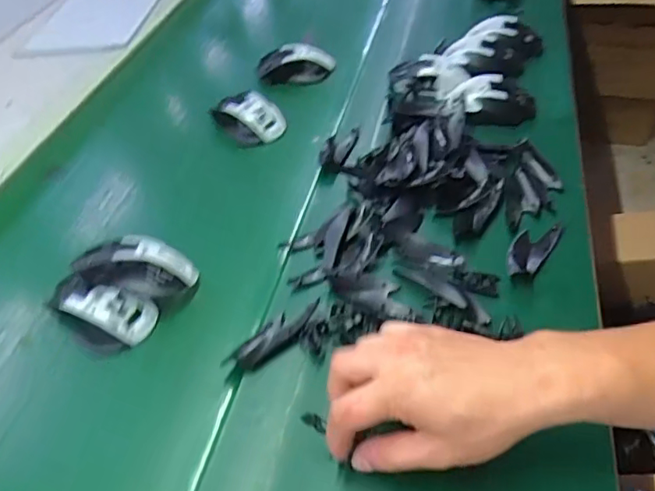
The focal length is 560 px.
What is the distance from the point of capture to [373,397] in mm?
361

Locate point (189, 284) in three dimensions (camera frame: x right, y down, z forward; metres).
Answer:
(-0.134, 0.038, 0.544)

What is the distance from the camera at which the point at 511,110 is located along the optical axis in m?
0.70

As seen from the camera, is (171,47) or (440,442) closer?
(440,442)

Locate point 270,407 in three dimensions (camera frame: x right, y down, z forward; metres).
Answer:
(-0.047, 0.134, 0.460)

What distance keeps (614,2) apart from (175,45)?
1.18 m

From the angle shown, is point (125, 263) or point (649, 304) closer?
point (125, 263)

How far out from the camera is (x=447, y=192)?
0.60m

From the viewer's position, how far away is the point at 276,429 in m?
0.45

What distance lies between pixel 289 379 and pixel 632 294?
0.71m

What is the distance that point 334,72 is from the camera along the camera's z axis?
82.1 centimetres

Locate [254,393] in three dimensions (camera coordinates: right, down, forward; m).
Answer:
(-0.061, 0.125, 0.469)

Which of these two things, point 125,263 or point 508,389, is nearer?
point 508,389

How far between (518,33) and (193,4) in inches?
39.53

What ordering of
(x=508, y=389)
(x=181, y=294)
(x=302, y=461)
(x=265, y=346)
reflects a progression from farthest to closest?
1. (x=181, y=294)
2. (x=265, y=346)
3. (x=302, y=461)
4. (x=508, y=389)

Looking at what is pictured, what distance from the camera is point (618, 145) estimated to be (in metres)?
1.71

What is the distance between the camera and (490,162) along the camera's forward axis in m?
0.64

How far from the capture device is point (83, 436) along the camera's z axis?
471 mm

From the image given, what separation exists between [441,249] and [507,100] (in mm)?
258

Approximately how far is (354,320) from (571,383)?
196 mm

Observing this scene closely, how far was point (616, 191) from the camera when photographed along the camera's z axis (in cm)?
159.7

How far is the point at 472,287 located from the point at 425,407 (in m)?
0.20

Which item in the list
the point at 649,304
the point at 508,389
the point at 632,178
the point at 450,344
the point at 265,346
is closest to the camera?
the point at 508,389
